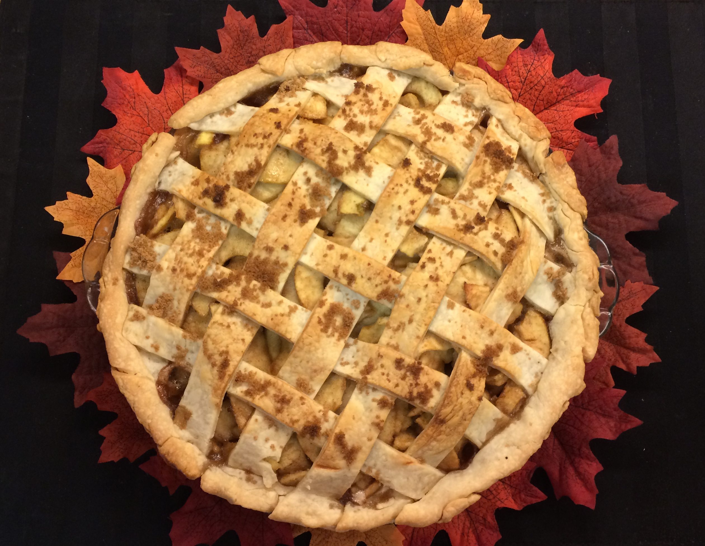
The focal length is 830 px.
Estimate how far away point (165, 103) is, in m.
0.491
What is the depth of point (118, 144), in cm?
49.0
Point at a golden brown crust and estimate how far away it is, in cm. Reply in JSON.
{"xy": [497, 448], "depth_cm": 42.1}
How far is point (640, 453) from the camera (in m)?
0.496
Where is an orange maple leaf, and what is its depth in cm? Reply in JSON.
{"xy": [87, 211], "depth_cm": 48.9}
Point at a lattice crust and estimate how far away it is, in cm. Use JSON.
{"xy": [349, 286], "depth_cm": 39.8}
